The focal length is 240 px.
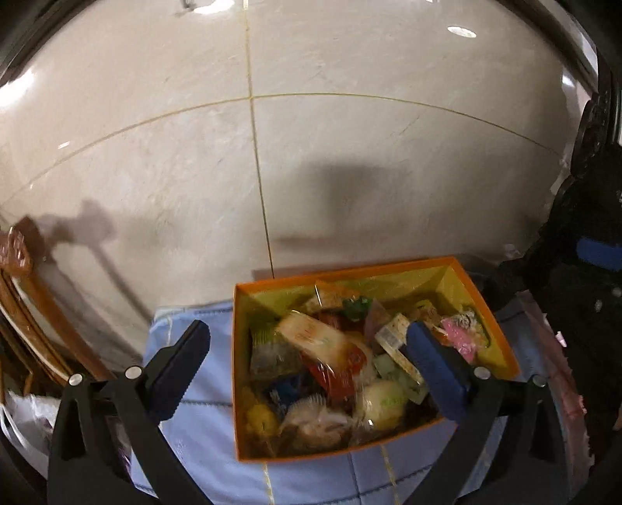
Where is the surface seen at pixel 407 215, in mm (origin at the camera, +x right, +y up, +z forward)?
(146, 60, 327)

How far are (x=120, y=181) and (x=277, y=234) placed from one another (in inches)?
8.80

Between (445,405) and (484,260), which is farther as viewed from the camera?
(484,260)

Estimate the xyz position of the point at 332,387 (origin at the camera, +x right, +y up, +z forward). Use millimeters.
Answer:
(31, -157, 258)

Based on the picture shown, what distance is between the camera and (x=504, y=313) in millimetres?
377

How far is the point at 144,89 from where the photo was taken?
0.534ft

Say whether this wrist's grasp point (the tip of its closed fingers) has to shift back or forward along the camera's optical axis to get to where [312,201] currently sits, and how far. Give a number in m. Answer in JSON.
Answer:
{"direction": "forward", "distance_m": 0.159}

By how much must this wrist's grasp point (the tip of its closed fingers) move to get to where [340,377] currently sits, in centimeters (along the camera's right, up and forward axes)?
(4.1, -11.3, 13.3)

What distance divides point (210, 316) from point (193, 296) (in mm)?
57

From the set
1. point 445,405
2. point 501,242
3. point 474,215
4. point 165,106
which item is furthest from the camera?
point 501,242

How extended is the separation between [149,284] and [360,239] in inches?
13.41

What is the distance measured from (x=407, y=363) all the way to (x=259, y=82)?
372 millimetres

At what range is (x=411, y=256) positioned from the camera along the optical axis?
382 millimetres

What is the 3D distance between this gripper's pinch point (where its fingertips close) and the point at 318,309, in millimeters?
210

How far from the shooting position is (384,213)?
318mm

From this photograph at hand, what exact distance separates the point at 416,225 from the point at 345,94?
222 mm

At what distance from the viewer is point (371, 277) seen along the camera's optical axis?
0.339 m

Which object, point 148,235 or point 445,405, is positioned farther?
point 148,235

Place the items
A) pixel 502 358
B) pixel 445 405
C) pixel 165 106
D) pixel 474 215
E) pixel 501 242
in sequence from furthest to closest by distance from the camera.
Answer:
pixel 501 242 → pixel 474 215 → pixel 502 358 → pixel 165 106 → pixel 445 405

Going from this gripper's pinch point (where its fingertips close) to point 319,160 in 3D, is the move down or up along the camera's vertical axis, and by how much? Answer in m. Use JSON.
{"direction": "up", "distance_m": 0.145}

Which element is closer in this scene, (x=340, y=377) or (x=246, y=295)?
(x=340, y=377)

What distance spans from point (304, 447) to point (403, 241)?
0.327 m

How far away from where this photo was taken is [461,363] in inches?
2.90

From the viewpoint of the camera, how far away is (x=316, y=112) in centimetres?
22.2

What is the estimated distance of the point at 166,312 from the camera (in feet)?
1.224

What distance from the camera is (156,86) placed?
0.165 m

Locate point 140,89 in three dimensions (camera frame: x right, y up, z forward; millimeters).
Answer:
(-178, 179, 161)
